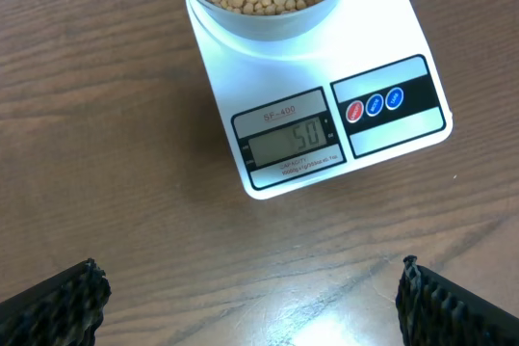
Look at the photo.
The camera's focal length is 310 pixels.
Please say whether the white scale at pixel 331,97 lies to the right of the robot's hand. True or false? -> true
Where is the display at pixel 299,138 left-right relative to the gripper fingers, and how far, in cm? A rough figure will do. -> right by 3 cm
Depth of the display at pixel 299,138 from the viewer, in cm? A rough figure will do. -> 22 cm
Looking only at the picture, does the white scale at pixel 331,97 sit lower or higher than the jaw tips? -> higher
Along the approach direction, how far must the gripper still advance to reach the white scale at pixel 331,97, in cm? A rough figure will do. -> 15 cm
